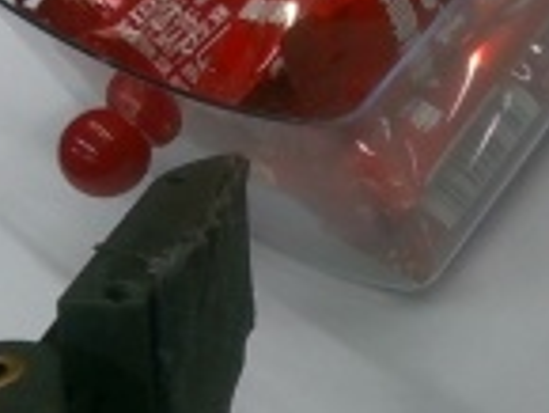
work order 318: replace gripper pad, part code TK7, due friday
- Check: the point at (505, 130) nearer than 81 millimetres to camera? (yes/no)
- no
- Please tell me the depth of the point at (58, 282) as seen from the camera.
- The depth is 190 millimetres.
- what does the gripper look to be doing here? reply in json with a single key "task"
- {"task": "reaching toward a clear container with shiny packets, maybe to handle it or its knob"}
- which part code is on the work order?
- TK7
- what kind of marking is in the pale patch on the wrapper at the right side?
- barcode-like stripes
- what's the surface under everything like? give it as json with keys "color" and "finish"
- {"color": "white or light grey", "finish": "smooth"}
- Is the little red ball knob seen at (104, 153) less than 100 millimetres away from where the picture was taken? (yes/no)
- no
